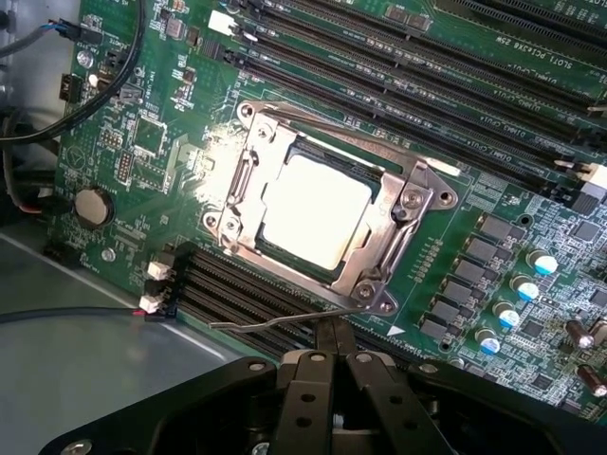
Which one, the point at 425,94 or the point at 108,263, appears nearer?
the point at 425,94

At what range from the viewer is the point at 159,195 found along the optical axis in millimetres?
191

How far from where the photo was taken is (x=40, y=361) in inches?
6.19

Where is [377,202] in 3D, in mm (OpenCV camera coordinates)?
(31, -12, 155)

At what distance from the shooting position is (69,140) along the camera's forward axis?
0.197m

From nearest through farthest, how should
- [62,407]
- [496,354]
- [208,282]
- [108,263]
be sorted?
[62,407], [496,354], [208,282], [108,263]

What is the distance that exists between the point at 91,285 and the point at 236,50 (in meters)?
0.150

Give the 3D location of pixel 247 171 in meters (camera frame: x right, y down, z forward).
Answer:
(-0.025, -0.027, 0.169)

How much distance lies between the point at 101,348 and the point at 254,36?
157mm

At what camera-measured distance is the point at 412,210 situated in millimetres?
154

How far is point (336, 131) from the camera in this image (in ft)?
0.515

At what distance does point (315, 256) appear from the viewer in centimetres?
16.8

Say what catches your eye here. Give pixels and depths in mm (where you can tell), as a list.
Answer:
- thin wire lever [269, 323]
- cpu [316, 209]: 163 mm

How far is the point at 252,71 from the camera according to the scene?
0.160 meters

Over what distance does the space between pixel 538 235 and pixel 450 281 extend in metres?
0.038

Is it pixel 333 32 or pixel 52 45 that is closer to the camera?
pixel 333 32

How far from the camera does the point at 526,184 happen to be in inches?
5.60

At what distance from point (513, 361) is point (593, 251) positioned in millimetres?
58
